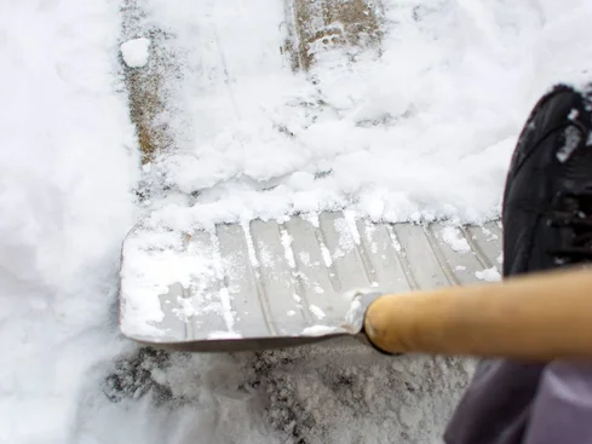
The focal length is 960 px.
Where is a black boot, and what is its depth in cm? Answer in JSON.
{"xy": [585, 179], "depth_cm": 71.1}
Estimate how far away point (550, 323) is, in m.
0.485
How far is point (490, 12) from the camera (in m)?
0.886
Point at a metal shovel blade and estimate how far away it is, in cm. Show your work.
Pixel: (283, 277)
Edges: (120, 299), (498, 248)
Apparent size = √((498 − 120)² + (299 − 248)²) = 381 px
True size ≈ 30.5 cm
Depth = focal length × true size ÷ apparent size = 960 × 30.5 ÷ 381 = 76.9 cm
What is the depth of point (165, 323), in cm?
72.1
